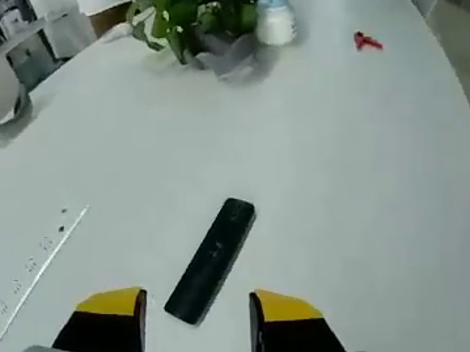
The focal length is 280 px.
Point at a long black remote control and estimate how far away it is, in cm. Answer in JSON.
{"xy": [204, 275], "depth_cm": 26.8}
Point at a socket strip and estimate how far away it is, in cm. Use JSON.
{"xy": [0, 317], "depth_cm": 26.8}
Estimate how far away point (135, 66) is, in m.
0.689
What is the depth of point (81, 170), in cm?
44.4
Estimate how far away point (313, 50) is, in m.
0.549
